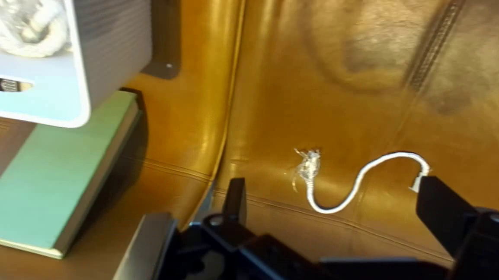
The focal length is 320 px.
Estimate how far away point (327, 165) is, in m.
0.45
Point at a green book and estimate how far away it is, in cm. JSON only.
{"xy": [65, 172], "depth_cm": 37.7}
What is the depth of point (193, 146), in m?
0.45
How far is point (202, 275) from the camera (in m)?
0.11
